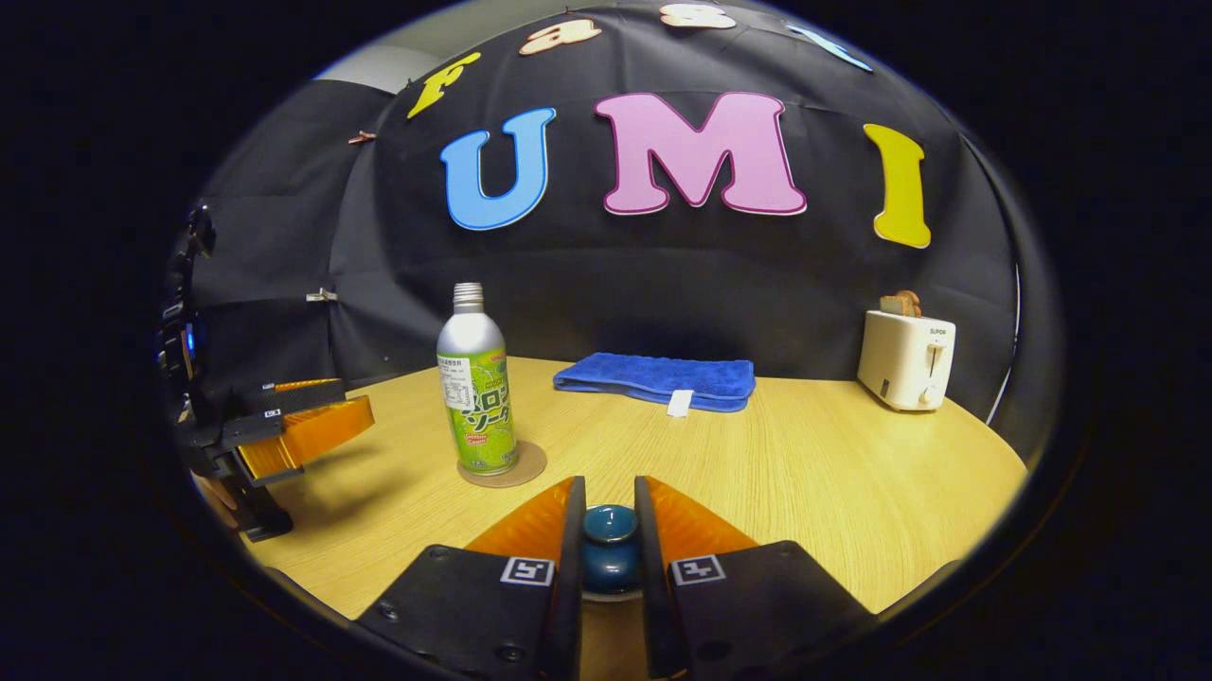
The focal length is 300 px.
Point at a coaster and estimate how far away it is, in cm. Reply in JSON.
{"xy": [532, 460], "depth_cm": 30.5}
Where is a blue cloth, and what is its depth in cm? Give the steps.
Position in the image: (629, 375)
Opposite edges: (555, 376), (755, 387)
Apparent size = √((755 − 555)² + (387 − 376)²) = 200 px
Actual size ≈ 37.1 cm
Distance = focal length × actual size / apparent size = 300 × 37.1 / 200 = 55.6 cm
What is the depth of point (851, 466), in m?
0.23
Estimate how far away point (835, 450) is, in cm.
27.1
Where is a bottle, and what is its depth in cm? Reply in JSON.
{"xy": [469, 339], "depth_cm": 23.0}
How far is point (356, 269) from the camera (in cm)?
61.0
